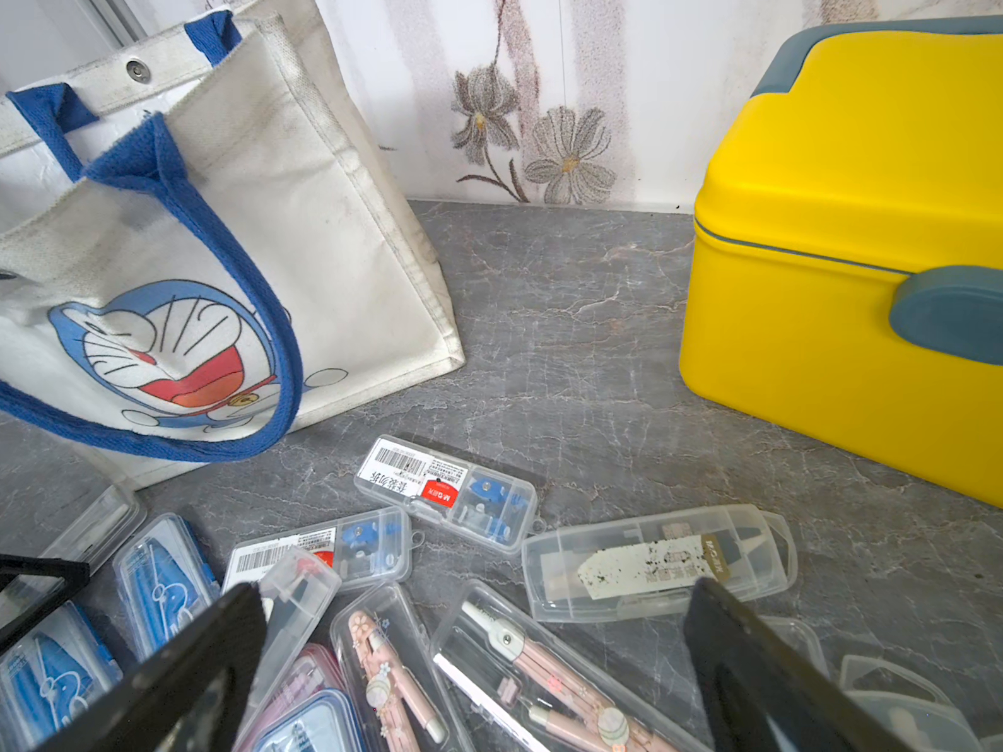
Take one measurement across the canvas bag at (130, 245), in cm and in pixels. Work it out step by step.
Physical size ~ 28.4 cm
Edge pixels: (64, 76), (214, 461)
Size in pixels = sqrt((214 - 64)**2 + (461 - 76)**2) = 413 px
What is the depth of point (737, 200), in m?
0.181
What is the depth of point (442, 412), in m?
0.339
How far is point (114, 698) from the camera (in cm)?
6.5
